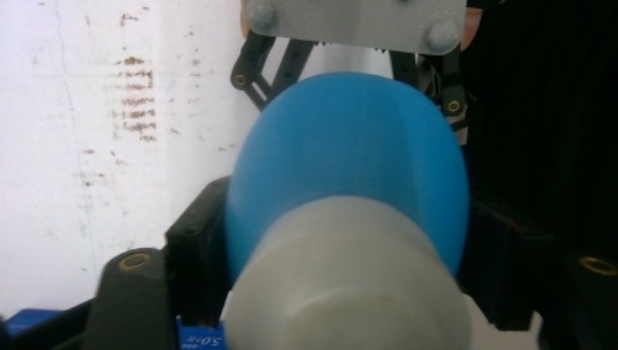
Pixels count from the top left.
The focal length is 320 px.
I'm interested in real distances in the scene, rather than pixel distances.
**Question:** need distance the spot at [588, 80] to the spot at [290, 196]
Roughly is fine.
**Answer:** The straight-line distance between the spot at [588, 80] and the spot at [290, 196] is 377 millimetres.

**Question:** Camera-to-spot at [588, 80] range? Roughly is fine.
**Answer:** The spot at [588, 80] is at a depth of 310 millimetres.

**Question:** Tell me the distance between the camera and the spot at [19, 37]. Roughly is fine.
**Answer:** Measured from the camera, the spot at [19, 37] is 284 millimetres away.

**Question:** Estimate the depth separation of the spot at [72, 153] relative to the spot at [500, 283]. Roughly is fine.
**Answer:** The spot at [72, 153] sits deeper in the scene than the spot at [500, 283], by 227 millimetres.

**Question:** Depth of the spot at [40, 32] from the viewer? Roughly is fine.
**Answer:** In this image, the depth of the spot at [40, 32] is roughly 282 millimetres.

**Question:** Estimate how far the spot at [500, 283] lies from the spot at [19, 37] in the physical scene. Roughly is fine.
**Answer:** The vector from the spot at [19, 37] to the spot at [500, 283] has a length of 400 millimetres.

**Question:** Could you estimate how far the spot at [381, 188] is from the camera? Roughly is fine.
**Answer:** The estimated depth of the spot at [381, 188] from the camera is 76 millimetres.

